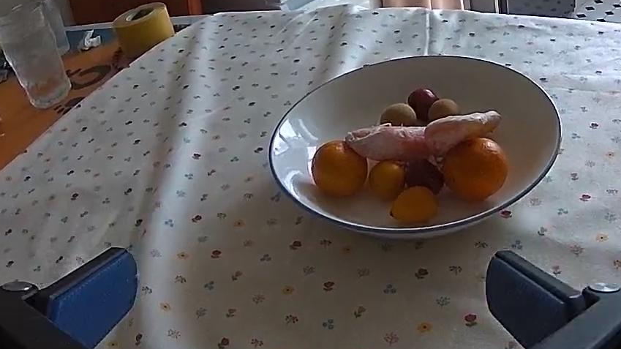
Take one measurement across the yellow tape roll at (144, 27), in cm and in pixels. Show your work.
Physical size ≈ 8.0 cm
Opposite edges: (118, 43), (167, 12)
Apparent size = √((167 - 118)² + (43 - 12)²) = 58 px
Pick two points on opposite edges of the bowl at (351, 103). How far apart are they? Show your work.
Physical size ≈ 20.2 cm
Opposite edges: (269, 147), (559, 147)
Apparent size = 559 - 269 = 290 px
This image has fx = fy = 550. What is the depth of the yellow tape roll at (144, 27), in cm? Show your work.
Distance from the camera = focal length · physical size / apparent size = 550 · 8.0 / 58 = 75.9 cm
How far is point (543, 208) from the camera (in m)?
0.333
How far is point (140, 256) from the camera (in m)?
0.378
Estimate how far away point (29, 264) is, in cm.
39.3
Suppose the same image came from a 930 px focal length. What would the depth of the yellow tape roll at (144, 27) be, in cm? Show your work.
Distance from the camera = focal length · physical size / apparent size = 930 · 8.0 / 58 = 128.3 cm
